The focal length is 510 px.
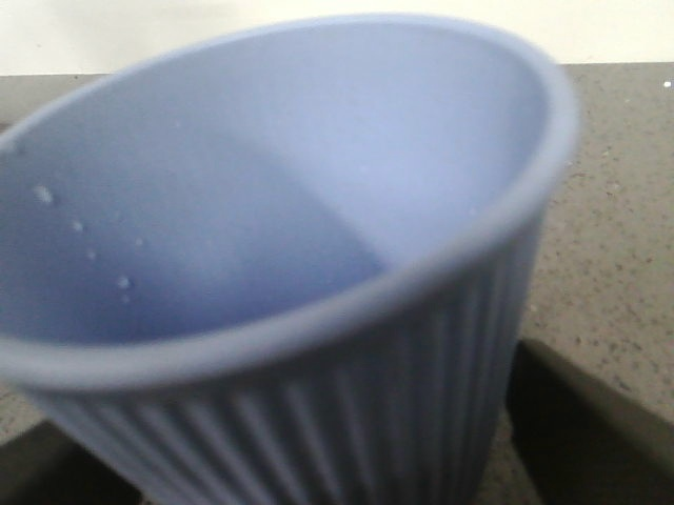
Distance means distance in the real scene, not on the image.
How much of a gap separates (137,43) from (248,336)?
436 mm

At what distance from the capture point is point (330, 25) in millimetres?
99

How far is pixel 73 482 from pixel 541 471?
3.28 inches

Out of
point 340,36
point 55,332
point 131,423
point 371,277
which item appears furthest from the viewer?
point 371,277

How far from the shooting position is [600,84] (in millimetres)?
296

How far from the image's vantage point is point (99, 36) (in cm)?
42.7

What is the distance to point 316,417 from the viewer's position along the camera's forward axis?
5.3 centimetres

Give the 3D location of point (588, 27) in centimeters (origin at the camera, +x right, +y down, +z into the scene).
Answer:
(14.6, -12.7, 30.8)

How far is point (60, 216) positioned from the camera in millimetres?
83

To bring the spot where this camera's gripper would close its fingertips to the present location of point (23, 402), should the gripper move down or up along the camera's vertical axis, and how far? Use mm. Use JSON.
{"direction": "down", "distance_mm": 22}

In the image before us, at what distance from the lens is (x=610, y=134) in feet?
0.835

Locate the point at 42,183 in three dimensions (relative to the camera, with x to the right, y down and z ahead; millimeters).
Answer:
(-46, -9, 81)

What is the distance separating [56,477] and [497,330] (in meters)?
0.065

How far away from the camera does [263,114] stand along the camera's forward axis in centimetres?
10.9

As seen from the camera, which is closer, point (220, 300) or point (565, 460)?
point (565, 460)

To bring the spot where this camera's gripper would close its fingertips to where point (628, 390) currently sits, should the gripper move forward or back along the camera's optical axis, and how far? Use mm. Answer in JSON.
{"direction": "forward", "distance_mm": 29}

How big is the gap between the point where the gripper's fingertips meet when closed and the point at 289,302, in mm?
25

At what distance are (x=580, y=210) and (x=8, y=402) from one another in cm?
22.4

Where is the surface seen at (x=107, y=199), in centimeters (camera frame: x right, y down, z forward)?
(-4.2, -0.8, 9.3)

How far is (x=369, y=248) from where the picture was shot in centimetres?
11.9

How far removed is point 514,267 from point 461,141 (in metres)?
0.029

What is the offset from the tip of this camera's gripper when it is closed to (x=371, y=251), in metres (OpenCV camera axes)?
(0.006, -0.029, 0.002)

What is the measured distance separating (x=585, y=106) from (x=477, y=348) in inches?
10.00

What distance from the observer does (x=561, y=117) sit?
0.067 meters

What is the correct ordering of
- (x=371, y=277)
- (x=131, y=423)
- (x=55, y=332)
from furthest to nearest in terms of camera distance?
(x=371, y=277), (x=55, y=332), (x=131, y=423)

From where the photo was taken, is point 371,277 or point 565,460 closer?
point 565,460
